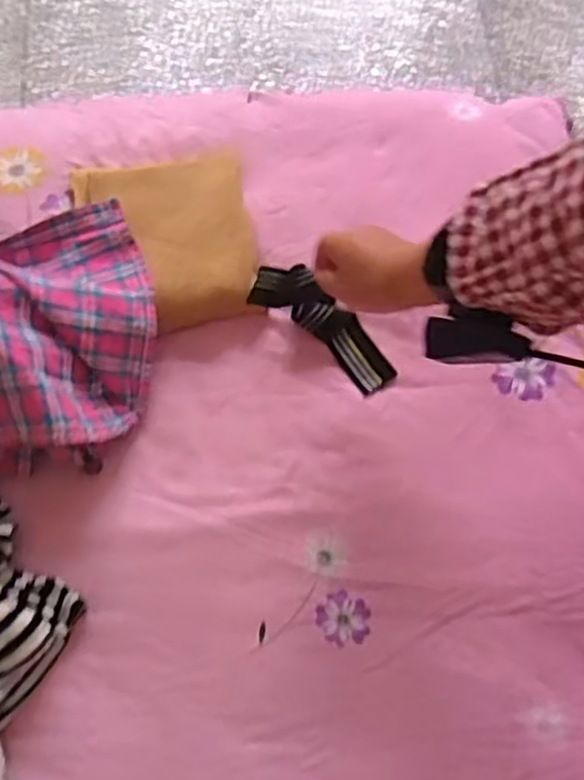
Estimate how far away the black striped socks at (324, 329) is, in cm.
72.2
